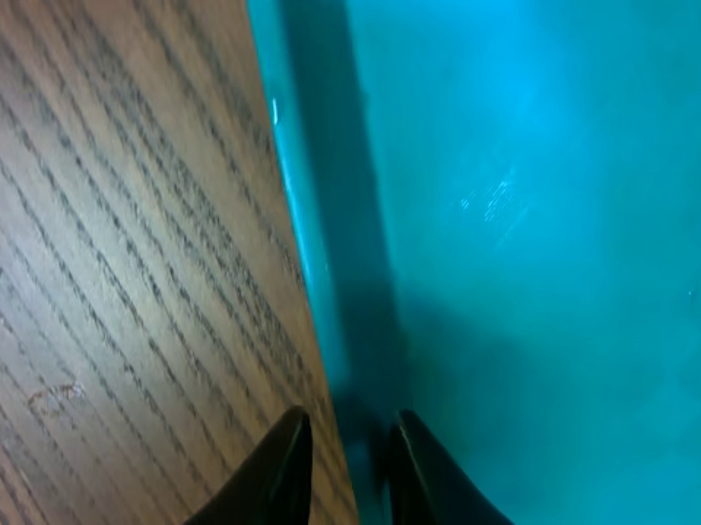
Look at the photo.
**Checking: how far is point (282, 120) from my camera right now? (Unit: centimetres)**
9.2

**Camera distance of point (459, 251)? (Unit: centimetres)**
9.8

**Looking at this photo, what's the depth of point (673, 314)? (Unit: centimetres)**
10.1

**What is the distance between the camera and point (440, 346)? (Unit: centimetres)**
10.2

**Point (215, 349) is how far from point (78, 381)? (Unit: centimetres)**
3.3

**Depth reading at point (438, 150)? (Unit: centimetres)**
9.3

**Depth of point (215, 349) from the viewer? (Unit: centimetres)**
10.5

